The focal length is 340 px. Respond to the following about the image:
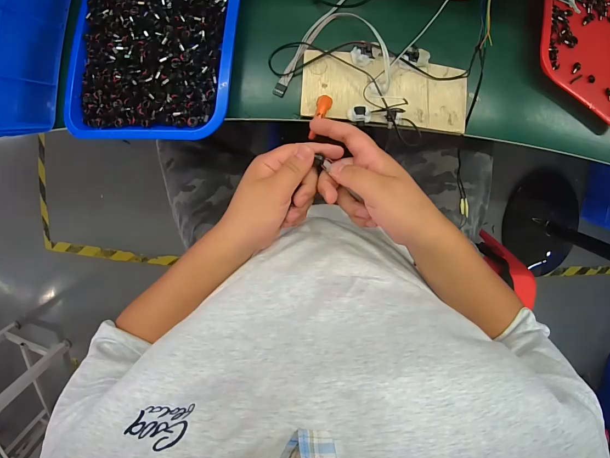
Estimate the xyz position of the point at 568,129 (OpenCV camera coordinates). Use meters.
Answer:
(0.396, -0.144, 0.372)

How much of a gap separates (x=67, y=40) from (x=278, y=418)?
1.734 ft

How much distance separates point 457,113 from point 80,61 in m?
0.49

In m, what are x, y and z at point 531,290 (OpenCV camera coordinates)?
(0.565, 0.157, 0.694)

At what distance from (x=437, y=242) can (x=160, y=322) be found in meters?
0.32

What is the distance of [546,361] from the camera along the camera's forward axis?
24.6cm

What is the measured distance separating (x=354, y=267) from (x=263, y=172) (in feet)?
0.43

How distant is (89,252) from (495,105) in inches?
58.74

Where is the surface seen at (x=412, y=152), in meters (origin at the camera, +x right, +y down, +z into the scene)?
(0.171, -0.120, 0.508)

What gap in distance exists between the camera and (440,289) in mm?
356

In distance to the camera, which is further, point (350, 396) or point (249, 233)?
point (249, 233)

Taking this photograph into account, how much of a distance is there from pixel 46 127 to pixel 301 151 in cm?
39.1

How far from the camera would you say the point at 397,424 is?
0.18 metres

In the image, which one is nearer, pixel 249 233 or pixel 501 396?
pixel 501 396

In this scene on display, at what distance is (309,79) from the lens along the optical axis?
1.174 ft

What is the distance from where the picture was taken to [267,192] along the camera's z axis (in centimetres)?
33.7

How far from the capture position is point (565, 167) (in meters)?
1.09

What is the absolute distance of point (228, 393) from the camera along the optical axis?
208 mm

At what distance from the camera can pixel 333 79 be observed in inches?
14.10

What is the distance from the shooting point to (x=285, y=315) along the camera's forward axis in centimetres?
27.8

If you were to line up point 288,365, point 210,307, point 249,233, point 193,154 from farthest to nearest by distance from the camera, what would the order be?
point 193,154 → point 249,233 → point 210,307 → point 288,365

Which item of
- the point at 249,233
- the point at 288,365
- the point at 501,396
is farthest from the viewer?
the point at 249,233
